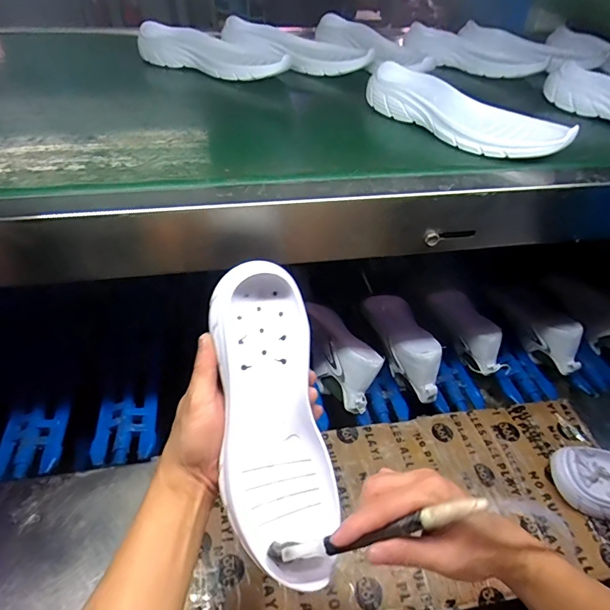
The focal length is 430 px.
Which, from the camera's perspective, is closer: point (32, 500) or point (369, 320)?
point (32, 500)

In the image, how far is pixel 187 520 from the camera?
355mm

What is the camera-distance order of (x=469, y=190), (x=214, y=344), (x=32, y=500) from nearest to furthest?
(x=214, y=344) → (x=469, y=190) → (x=32, y=500)

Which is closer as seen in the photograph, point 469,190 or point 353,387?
point 469,190

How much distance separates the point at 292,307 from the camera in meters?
0.404

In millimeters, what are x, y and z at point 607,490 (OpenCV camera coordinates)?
(413, 253, 587)

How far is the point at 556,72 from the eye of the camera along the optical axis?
67.8 cm

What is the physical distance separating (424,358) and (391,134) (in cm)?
34.3

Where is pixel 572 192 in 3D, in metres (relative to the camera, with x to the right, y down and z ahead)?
(0.298, -0.125, 0.479)

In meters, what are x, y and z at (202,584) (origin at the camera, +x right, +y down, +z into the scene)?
(-0.122, 0.332, 0.510)

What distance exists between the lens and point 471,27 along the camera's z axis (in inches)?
32.68

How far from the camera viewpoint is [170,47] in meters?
0.702

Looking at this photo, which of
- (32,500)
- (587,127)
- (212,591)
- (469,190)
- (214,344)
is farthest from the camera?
(587,127)

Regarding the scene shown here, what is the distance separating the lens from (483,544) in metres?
0.330

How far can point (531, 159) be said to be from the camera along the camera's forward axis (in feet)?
1.622

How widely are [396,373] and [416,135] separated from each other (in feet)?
1.305

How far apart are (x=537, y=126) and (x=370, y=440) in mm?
487

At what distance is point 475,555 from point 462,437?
35.5cm

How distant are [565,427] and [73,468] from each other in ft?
2.613

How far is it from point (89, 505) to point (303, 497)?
34.2cm

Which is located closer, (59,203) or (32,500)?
(59,203)

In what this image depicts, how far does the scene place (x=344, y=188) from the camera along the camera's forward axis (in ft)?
1.438

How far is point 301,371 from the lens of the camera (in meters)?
0.402
